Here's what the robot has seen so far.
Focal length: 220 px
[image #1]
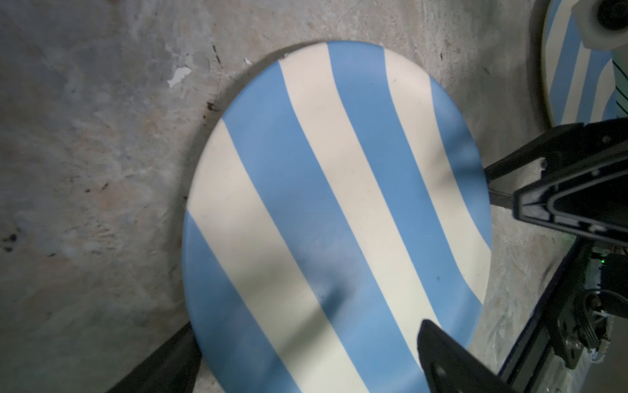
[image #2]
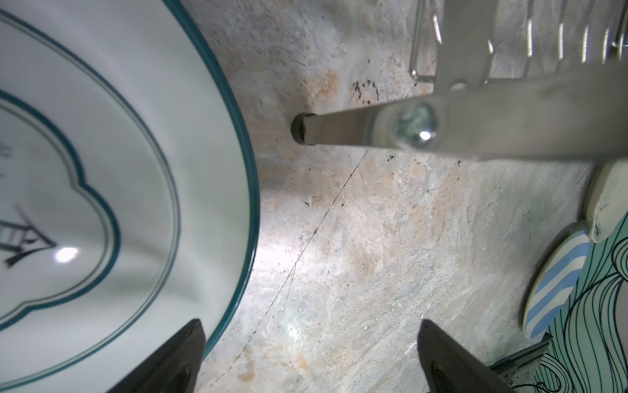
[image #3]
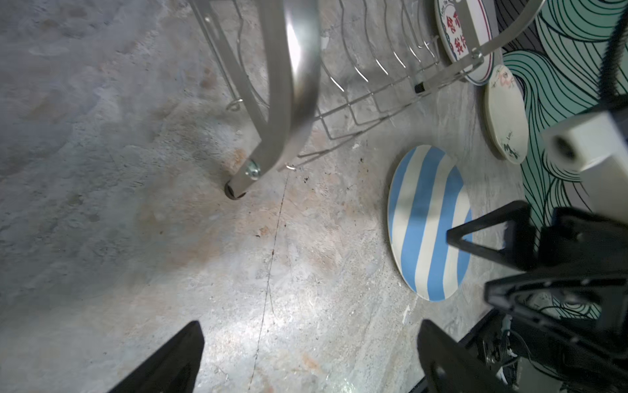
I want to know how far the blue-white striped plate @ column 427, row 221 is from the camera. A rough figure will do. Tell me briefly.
Somewhere near 32 centimeters.
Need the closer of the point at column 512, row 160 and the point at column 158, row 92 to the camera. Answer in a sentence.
That's the point at column 158, row 92.
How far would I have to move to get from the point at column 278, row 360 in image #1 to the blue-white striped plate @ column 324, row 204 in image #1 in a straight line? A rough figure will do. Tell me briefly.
Best guess: 7 centimeters.
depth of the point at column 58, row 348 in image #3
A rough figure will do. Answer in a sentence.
I'd estimate 12 centimeters.
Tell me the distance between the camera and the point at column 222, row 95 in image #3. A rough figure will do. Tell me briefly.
Looks like 19 centimeters.
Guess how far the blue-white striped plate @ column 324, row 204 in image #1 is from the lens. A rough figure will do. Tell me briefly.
Looks like 12 centimeters.
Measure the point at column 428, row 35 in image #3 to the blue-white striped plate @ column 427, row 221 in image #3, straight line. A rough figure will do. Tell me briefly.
Somewhere around 28 centimeters.
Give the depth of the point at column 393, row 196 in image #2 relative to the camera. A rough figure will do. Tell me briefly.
17 centimeters, roughly.
